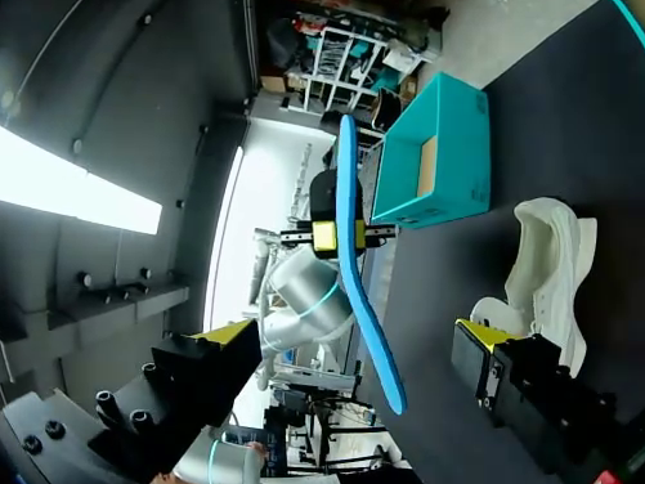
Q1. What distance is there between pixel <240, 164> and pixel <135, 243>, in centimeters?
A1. 250.9 cm.

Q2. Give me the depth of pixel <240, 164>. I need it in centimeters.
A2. 488.5 cm.

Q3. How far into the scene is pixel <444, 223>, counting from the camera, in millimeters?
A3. 634 mm.

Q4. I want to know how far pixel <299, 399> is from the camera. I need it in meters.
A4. 2.186 m.

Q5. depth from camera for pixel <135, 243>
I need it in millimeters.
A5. 3223 mm.

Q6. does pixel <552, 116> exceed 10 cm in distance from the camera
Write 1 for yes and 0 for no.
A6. 1

